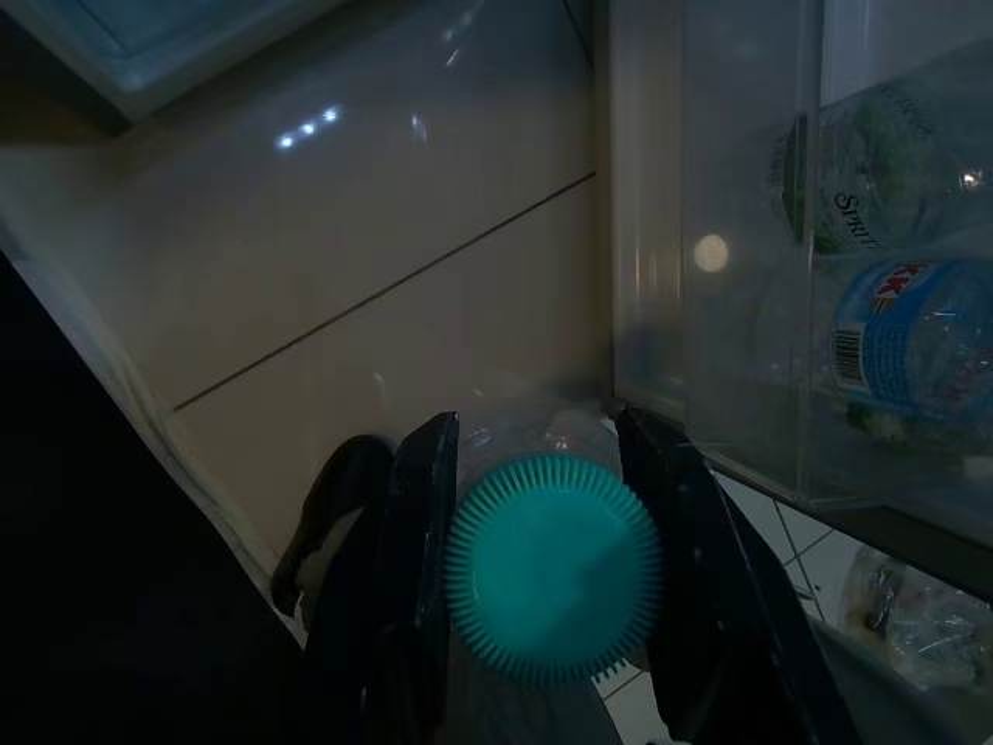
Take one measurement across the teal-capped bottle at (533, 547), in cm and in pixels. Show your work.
Real size ≈ 2.7 cm
Edge pixels: (447, 547), (663, 547)
Apparent size = 663 - 447 = 216 px
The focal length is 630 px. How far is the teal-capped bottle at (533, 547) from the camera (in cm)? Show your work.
Depth = focal length * real size / apparent size = 630 * 2.7 / 216 = 7.9 cm
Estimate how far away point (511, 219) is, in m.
0.678
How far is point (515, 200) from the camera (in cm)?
67.4
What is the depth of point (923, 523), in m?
0.328
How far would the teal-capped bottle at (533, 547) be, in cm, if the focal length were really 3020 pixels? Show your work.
Depth = focal length * real size / apparent size = 3020 * 2.7 / 216 = 37.8 cm
